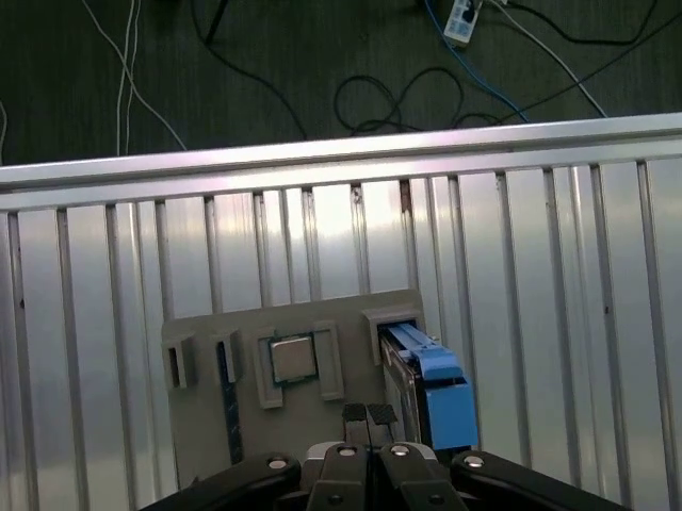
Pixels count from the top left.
check: width of the small silver chip < 1.8cm?
(a) Yes
(b) No
Answer: b
How far does the camera sit from the blue bracket?
(a) 18cm
(b) 10cm
Answer: a
